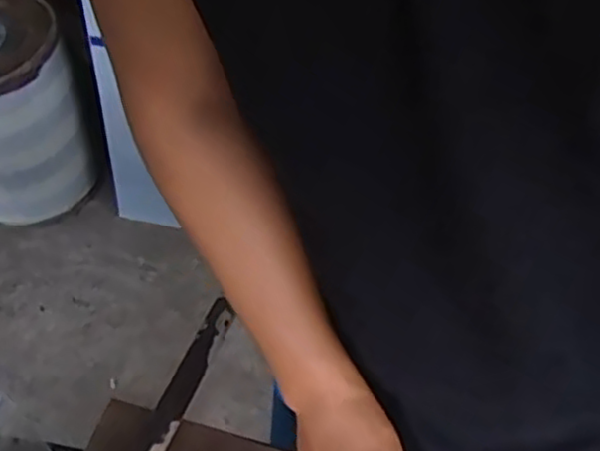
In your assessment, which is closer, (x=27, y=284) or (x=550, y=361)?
(x=550, y=361)

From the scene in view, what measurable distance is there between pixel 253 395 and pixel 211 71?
1.170 meters

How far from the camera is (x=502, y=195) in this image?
0.299 metres

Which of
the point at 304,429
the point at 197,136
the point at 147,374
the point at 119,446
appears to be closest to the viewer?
the point at 197,136

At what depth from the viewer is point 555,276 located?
0.319 metres

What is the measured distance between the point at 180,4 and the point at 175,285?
4.456 ft

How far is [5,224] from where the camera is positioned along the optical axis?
1745 millimetres

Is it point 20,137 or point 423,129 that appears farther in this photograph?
point 20,137

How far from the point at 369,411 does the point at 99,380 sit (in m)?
1.144

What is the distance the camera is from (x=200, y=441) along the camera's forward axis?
0.653 metres

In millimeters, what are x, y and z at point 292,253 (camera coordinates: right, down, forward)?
(-6, 20, 494)

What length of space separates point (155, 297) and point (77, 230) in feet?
0.934

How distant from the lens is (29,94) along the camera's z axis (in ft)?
5.068

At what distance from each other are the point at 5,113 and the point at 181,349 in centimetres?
65.4

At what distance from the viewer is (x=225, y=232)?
0.477 meters

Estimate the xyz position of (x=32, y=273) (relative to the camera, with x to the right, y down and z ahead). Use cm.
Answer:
(-64.5, 11.6, 168.7)

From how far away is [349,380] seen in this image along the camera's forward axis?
1.653 feet

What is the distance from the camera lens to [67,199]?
179.5 centimetres

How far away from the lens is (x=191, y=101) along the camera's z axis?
0.423 metres

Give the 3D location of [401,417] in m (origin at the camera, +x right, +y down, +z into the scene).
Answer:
(0.073, 0.140, 0.525)

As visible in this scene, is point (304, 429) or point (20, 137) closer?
point (304, 429)

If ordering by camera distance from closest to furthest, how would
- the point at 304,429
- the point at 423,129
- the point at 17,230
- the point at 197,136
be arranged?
the point at 423,129, the point at 197,136, the point at 304,429, the point at 17,230

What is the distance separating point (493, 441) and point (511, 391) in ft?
0.323
